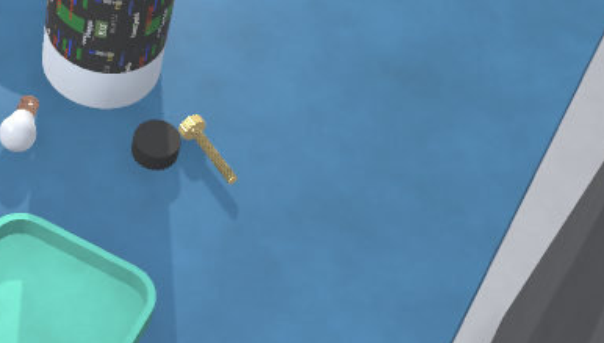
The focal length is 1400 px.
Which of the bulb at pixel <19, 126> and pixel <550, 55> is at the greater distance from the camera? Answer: Pixel <550, 55>
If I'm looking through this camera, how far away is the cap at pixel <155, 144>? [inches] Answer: Around 38.4 inches
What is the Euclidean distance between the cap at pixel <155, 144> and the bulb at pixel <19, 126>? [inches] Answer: Around 3.8 inches
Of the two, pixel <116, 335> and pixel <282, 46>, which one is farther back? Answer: Pixel <282, 46>
